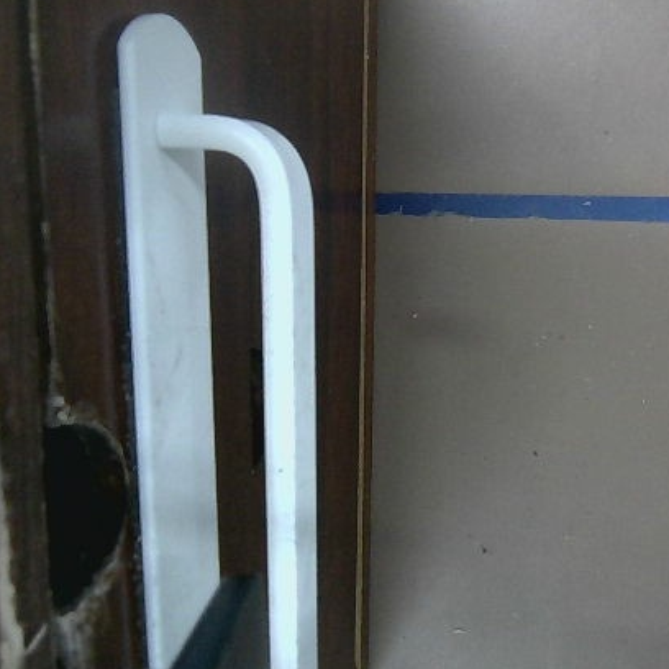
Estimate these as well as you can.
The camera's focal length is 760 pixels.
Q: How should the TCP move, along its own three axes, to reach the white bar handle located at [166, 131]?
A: left by 70 millimetres, up by 97 millimetres and forward by 14 millimetres
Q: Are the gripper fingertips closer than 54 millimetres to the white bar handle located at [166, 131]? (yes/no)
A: no
